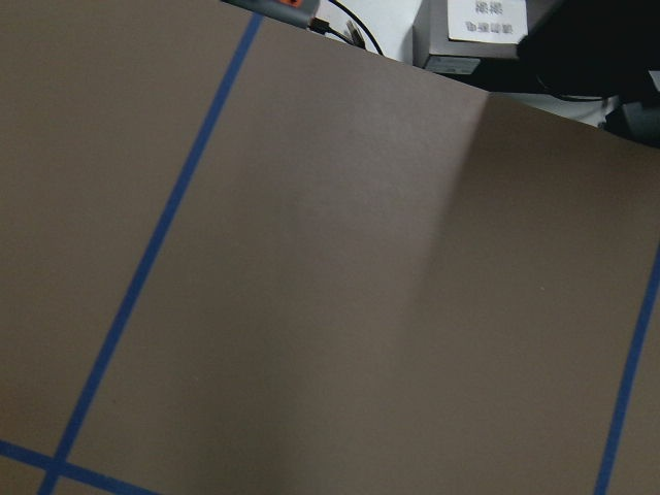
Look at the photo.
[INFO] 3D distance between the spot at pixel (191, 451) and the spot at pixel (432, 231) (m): 0.253
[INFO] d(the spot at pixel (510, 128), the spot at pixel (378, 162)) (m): 0.120
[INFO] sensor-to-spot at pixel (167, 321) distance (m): 0.367
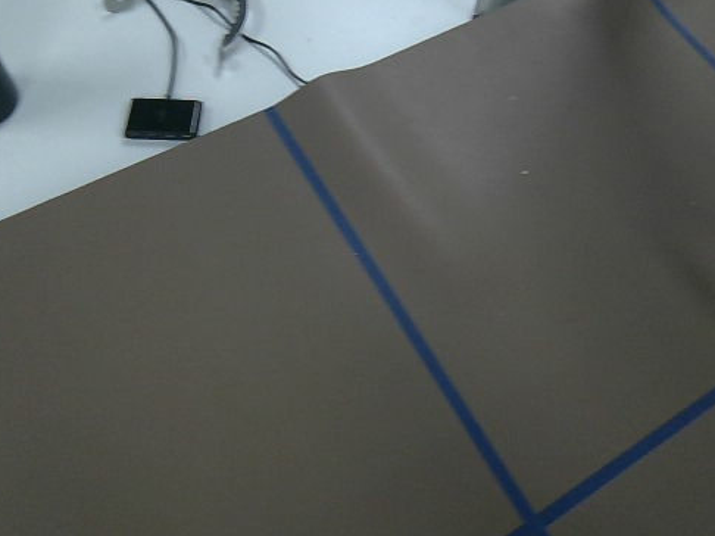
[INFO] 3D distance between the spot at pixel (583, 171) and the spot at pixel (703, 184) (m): 0.107
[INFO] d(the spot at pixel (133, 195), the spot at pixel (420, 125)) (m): 0.248
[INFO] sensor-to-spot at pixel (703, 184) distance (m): 0.581
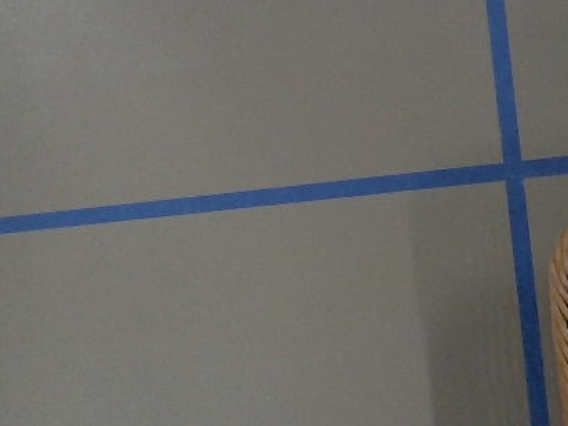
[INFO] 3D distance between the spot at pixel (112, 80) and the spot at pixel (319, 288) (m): 0.178
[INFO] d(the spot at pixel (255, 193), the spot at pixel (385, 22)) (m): 0.125
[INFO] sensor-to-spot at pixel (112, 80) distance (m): 0.391
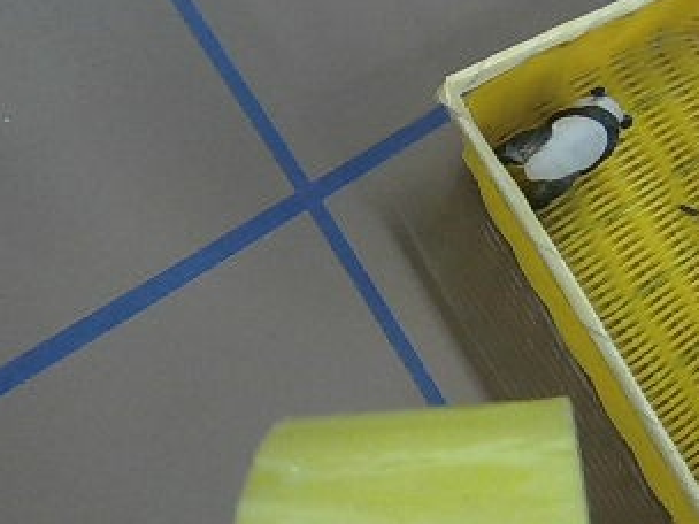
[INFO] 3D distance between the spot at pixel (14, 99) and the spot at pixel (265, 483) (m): 0.352
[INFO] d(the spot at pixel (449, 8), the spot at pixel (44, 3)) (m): 0.238
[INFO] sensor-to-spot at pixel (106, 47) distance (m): 0.495
